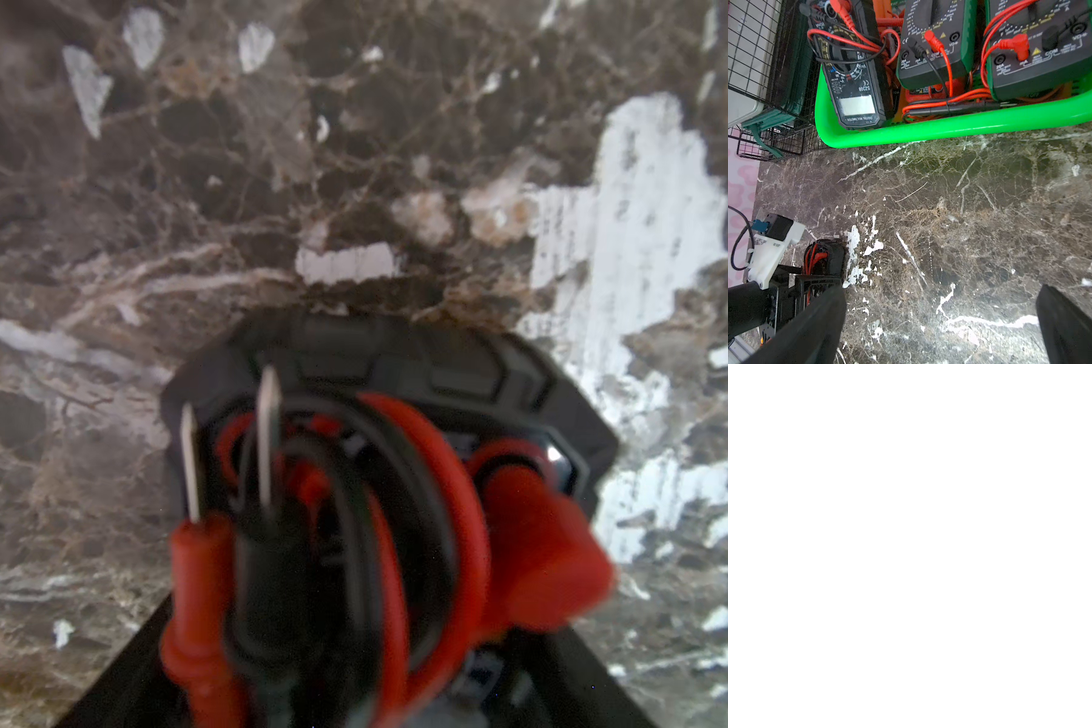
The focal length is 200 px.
In your own frame, how far and which ways do you need to move to touch the basket at 965,128 in centimeters?
Right 2.0cm, up 5.1cm, forward 10.5cm.
Lateral shift needed to align the end effector with the grey-faced meter at 1044,67 in centimeters?
Right 7.7cm.
Do you need to move left to be aligned with the black multimeter at 852,78?
Yes.
At what distance from the camera does the black multimeter at 852,78 appear in centimeters?
~21.5cm.
how far till the fingertips are even with the grey-faced meter at 1044,67
[centimeters]
~10.9cm.
